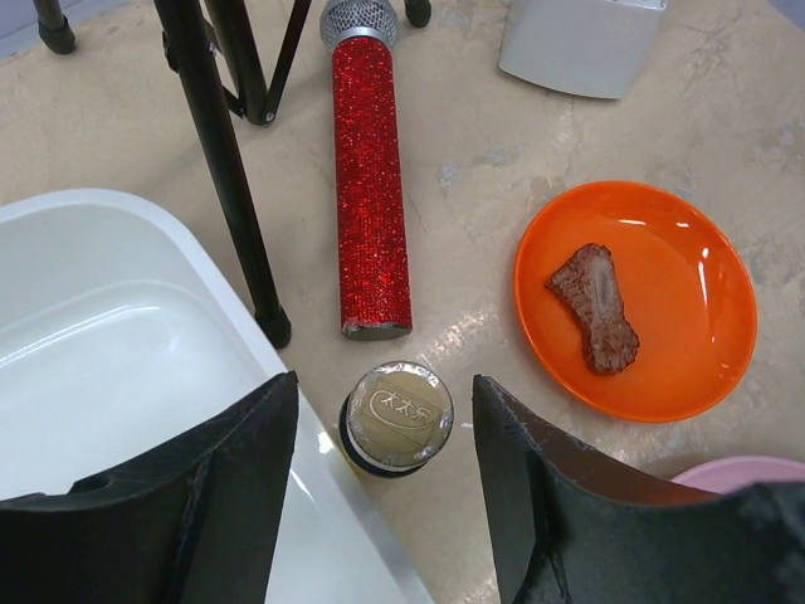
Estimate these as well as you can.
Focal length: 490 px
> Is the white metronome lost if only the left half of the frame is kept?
yes
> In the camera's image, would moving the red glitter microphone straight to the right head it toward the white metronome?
yes
